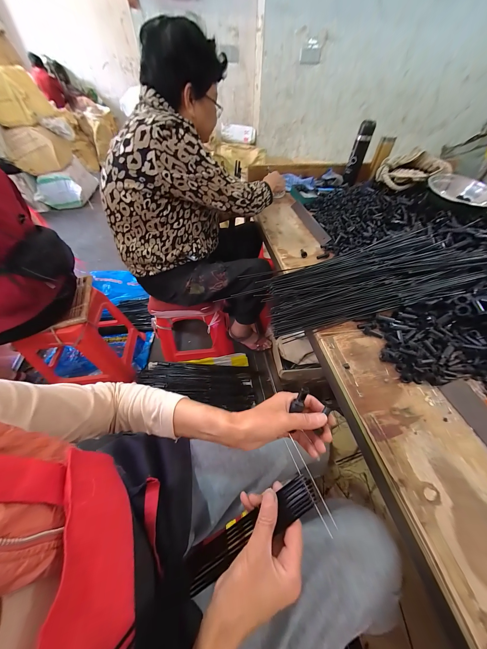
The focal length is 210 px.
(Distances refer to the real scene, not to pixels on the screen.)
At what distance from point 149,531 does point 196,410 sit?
7.35 inches

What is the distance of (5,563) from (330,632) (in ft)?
1.23

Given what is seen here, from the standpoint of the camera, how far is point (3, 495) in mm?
151

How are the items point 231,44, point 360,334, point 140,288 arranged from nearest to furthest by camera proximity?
point 360,334 → point 140,288 → point 231,44

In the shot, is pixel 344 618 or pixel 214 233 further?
pixel 214 233

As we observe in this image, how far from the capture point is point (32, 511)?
0.16 m

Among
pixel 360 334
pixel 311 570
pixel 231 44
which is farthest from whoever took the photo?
pixel 231 44

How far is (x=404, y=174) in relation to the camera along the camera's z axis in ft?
2.70

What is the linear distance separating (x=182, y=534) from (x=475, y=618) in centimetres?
35.2

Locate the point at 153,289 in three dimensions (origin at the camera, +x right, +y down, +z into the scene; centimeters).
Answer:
(-34.0, -13.3, 79.2)

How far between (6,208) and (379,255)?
110.2 cm

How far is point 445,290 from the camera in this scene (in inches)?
19.51

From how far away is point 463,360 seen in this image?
0.42 meters

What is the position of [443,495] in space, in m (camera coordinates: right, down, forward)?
(0.275, 0.236, 0.290)

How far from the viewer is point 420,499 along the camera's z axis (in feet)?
0.94

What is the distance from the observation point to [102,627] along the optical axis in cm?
15.4

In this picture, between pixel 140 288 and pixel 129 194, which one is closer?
pixel 129 194

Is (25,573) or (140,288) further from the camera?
(140,288)

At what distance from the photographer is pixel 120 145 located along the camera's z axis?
1.872 ft

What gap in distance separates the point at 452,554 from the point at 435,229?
2.588 ft

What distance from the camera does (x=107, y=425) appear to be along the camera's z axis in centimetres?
33.2

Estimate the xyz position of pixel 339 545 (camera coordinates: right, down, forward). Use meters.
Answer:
(0.141, 0.327, 0.310)

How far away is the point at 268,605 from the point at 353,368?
1.116 ft
